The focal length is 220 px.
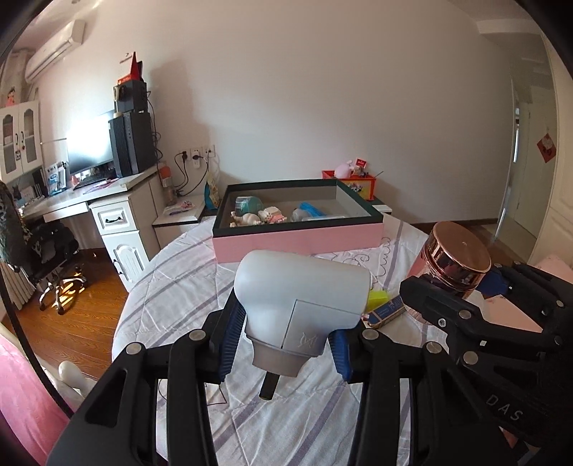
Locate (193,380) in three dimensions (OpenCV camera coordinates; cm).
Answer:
(-2.7, 4.5, 5.3)

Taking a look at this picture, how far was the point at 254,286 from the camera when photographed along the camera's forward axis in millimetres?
85

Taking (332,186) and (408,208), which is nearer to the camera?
(332,186)

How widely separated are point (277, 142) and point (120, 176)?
104.4cm

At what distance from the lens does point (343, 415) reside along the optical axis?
0.137 m

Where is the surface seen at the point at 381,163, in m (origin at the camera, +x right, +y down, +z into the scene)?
(0.786, -0.569, 1.539)

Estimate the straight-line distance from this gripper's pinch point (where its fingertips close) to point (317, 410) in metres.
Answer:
0.120

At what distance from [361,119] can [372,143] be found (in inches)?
8.18

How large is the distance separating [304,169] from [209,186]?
665 millimetres

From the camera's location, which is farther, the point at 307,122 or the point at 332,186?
the point at 307,122

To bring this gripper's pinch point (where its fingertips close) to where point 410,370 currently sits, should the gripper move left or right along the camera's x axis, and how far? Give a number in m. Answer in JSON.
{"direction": "right", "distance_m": 0.049}

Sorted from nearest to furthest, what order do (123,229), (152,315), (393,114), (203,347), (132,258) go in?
(203,347) → (152,315) → (123,229) → (132,258) → (393,114)

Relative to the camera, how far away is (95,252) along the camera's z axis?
1618 mm

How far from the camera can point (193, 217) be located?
117.7 cm

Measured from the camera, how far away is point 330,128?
1385mm

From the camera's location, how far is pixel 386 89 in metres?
1.259

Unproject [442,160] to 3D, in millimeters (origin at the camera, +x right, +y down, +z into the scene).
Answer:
(1502, -698, 1560)

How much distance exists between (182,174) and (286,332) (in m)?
1.548

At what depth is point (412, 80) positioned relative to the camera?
1.214 m

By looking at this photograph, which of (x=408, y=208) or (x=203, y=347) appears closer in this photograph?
(x=203, y=347)

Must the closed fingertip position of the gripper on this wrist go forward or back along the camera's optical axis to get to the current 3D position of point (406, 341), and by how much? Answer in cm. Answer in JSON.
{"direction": "forward", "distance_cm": 6.8}

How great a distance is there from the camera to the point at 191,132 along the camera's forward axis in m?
1.280

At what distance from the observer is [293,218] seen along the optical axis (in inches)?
16.90

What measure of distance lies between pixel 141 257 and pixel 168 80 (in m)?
1.170

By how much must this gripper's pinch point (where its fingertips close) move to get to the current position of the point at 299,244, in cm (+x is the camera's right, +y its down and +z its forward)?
(2.9, -2.1, 21.7)

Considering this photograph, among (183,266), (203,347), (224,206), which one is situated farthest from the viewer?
(224,206)

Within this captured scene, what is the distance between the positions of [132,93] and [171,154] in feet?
1.803
